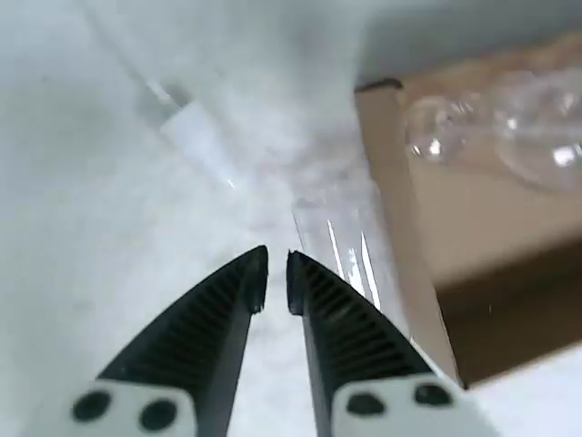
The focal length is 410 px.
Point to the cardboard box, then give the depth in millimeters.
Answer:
(400, 208), 213 millimeters

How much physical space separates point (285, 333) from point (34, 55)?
0.183 meters

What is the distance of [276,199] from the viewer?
21.3 cm

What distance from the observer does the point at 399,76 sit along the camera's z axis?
21.7cm

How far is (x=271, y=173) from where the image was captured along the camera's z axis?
0.210 meters

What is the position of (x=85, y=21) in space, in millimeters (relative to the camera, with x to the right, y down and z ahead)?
(-96, -88, 184)

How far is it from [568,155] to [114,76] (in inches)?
9.94

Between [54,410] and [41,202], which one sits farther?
[41,202]

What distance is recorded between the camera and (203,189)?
0.203 meters

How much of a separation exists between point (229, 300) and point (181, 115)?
4.53 inches

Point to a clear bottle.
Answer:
[349,240]

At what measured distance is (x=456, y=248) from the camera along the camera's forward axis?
25.3cm

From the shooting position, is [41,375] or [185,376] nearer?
[185,376]

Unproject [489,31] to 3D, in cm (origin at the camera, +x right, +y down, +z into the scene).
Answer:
(10.6, -10.4, 22.9)

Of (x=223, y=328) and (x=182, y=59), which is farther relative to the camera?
(x=182, y=59)

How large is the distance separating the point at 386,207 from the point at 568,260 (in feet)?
0.455

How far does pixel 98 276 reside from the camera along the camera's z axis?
200mm

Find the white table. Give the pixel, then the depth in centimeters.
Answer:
(91, 237), 19.6 centimeters

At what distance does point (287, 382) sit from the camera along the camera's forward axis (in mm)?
236

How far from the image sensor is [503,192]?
0.817ft
